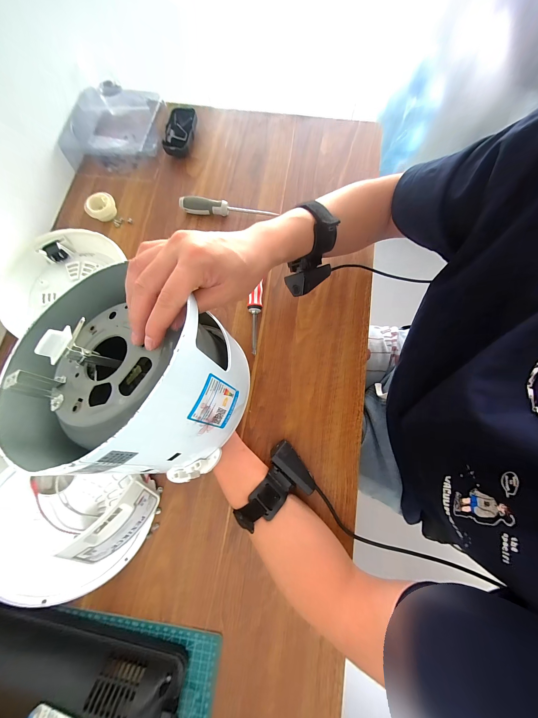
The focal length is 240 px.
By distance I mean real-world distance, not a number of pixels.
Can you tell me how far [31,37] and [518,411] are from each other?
3.229 feet

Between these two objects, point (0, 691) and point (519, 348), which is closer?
point (519, 348)

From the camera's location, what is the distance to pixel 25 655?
27.8 centimetres

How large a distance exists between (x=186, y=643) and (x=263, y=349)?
1.298 feet

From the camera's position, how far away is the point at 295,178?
18.38 inches

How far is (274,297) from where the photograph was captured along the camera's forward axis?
411 mm

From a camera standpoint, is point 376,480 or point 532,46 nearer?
point 376,480

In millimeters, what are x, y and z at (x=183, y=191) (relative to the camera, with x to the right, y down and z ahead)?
(-174, -343, 487)

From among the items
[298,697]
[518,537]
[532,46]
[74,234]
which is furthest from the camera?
[532,46]

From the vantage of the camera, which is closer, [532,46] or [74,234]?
[74,234]

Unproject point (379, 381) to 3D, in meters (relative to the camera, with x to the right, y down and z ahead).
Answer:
(0.225, 0.047, 0.486)

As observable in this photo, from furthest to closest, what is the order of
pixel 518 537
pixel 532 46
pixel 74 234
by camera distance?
pixel 532 46 → pixel 74 234 → pixel 518 537

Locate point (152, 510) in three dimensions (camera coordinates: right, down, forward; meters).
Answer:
(-0.160, 0.206, 0.325)

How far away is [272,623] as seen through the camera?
303 millimetres

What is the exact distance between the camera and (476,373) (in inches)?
7.95

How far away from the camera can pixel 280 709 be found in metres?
0.29

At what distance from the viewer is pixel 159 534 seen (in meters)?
0.33

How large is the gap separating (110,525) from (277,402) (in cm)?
25.6

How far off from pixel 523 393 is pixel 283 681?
1.382 ft

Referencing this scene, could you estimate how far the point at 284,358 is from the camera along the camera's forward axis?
1.262 feet

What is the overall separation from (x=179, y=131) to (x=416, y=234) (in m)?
0.53

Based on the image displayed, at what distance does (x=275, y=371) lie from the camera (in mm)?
380

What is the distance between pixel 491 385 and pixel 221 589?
391 mm
